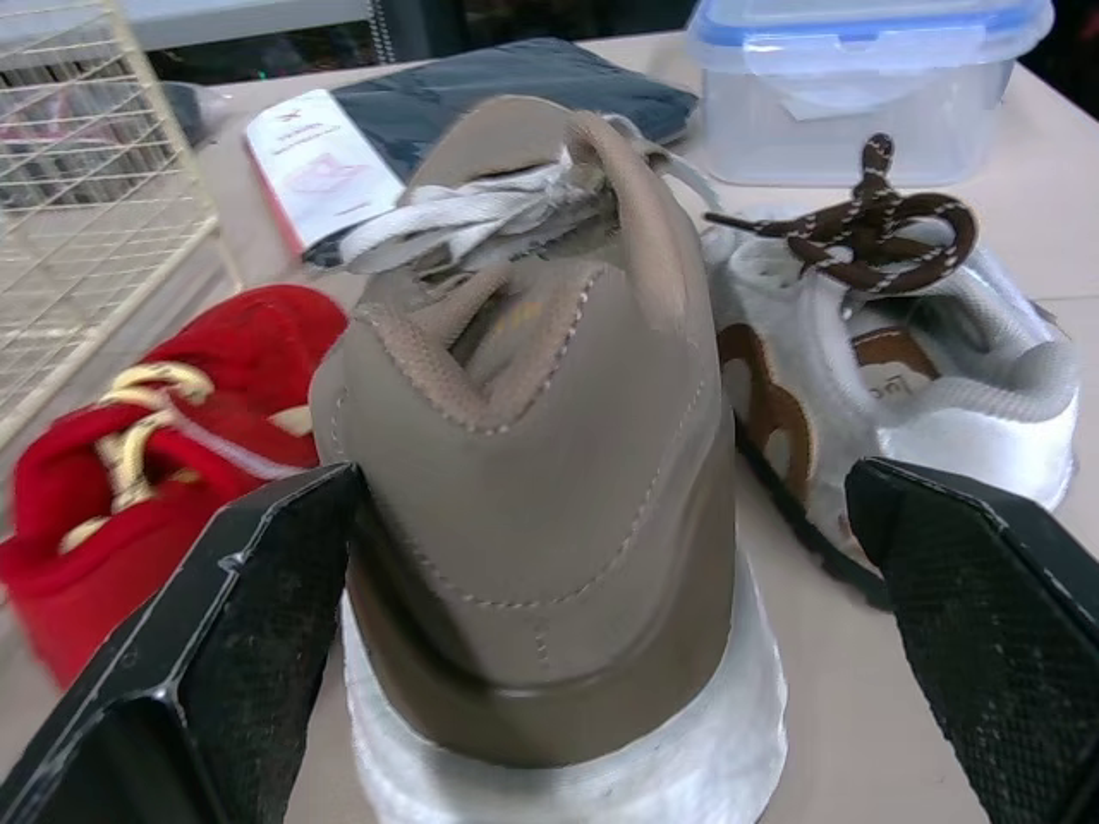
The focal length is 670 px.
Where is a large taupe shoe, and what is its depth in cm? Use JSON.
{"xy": [517, 387], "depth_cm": 8.1}
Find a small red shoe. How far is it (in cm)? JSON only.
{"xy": [203, 421], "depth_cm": 18.1}
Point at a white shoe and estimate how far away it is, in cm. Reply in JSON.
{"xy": [895, 347], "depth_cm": 18.4}
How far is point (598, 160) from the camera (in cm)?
11.8
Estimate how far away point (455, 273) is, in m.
0.130
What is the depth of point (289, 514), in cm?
7.6
